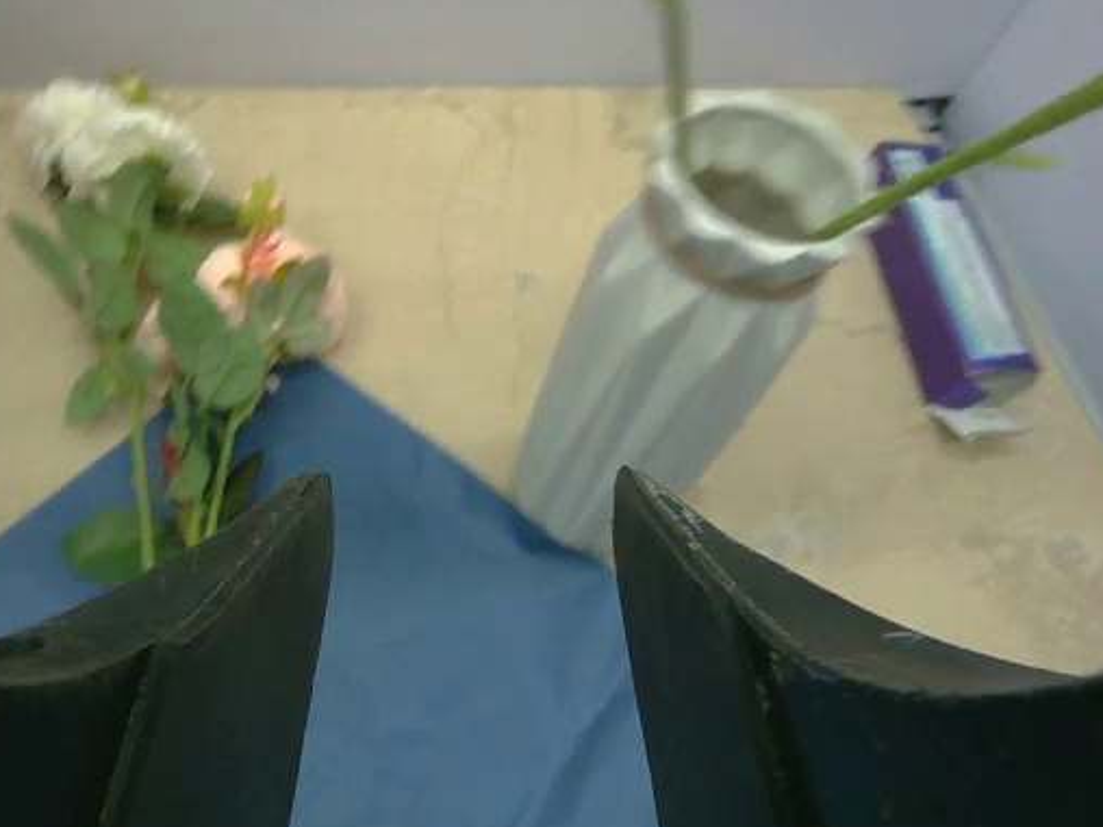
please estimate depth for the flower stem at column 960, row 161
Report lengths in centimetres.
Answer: 19.9 centimeters.
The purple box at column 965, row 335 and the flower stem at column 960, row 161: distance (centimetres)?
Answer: 34.1 centimeters.
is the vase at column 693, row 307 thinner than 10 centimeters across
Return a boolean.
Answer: True
